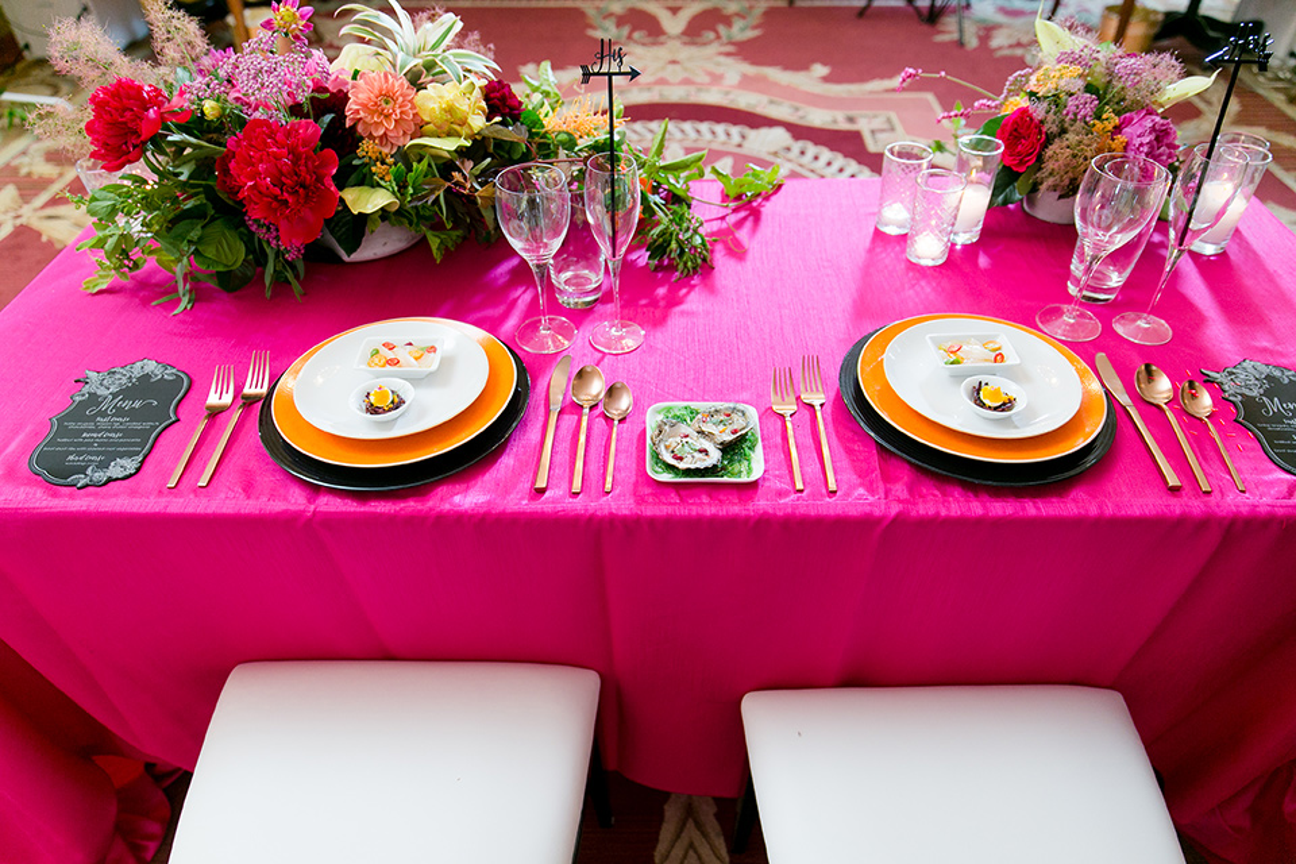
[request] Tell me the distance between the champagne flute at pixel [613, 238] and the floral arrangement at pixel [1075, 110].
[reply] Estimated: 0.695 m.
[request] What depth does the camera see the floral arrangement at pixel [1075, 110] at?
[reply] It's roughly 1.365 m from the lens.
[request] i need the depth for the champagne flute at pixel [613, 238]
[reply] 1.185 m or so.
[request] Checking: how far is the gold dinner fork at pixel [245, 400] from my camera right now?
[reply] Close to 1.183 m.
